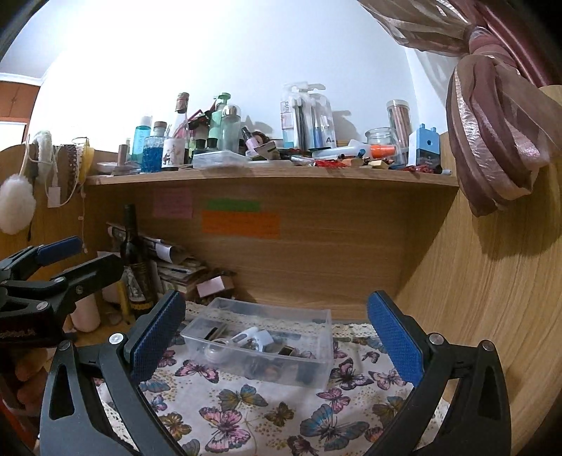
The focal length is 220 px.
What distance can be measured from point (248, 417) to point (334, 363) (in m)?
0.195

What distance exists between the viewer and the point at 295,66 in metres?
0.454

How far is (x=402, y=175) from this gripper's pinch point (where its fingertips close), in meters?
0.240

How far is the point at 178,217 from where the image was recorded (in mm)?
562

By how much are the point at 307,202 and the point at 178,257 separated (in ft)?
1.162

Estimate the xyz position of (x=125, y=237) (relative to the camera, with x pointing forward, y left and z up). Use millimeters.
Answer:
(446, 371, -9)

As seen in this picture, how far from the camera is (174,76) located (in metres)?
0.514

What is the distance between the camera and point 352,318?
51.8cm

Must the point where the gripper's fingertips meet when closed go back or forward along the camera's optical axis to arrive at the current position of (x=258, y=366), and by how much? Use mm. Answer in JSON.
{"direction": "forward", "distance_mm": 169}

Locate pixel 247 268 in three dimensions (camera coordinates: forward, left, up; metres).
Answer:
(0.549, 0.072, -0.090)

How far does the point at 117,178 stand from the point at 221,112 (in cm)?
26.2

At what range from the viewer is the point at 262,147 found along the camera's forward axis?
26.6cm

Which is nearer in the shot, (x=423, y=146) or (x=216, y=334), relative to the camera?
(x=423, y=146)

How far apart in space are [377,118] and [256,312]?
54.9cm

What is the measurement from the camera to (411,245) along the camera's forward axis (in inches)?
16.49

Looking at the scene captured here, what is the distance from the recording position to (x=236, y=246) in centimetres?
54.5

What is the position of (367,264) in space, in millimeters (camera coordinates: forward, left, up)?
(490, -223, -76)

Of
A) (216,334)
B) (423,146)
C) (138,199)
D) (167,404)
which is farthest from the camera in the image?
(138,199)

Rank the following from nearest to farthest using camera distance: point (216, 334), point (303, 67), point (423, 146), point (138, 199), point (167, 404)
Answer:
point (167, 404) → point (423, 146) → point (216, 334) → point (303, 67) → point (138, 199)

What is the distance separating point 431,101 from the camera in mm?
336

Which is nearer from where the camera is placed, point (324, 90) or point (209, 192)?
point (324, 90)

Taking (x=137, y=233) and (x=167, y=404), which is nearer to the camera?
(x=167, y=404)

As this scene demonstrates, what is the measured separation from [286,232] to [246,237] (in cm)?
10.0

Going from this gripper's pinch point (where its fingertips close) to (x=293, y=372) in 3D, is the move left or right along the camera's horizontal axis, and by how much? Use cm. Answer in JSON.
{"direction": "right", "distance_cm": 2.6}

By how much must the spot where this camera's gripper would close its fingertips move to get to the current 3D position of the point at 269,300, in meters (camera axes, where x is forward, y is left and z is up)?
(0.423, 0.016, -0.140)

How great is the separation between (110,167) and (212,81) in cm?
37.1

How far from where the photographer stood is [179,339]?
385mm
